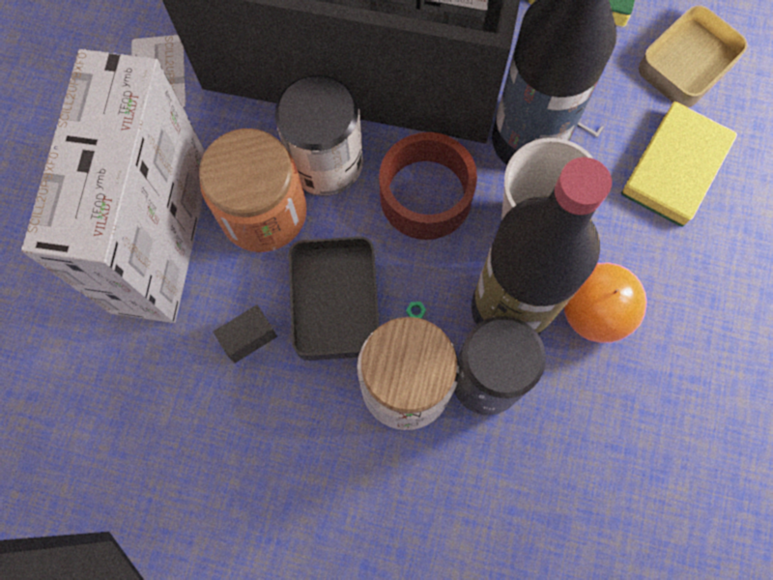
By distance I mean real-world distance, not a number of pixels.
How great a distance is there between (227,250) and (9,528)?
31.7cm

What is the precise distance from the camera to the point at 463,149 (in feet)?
2.439

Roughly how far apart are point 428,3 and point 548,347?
1.161 feet

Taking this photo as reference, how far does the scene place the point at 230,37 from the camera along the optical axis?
0.706 meters

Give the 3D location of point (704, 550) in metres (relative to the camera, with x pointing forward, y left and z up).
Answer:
(0.691, -0.281, -0.229)

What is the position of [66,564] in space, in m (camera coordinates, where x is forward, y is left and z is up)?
(0.461, 0.188, -0.161)

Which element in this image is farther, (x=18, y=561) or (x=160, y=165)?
(x=160, y=165)

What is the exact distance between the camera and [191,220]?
75.6 cm

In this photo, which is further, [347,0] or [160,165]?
[347,0]

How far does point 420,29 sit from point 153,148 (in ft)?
0.777

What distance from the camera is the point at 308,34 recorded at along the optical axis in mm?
675

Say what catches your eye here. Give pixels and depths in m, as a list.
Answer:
- can (499, 364): 0.613 m
- bottle (544, 249): 0.530 m

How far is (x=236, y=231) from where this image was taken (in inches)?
28.01

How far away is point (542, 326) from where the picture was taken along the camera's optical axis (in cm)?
67.6

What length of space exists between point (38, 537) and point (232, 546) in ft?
0.858

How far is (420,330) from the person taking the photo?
62.6cm

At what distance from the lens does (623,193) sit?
776mm
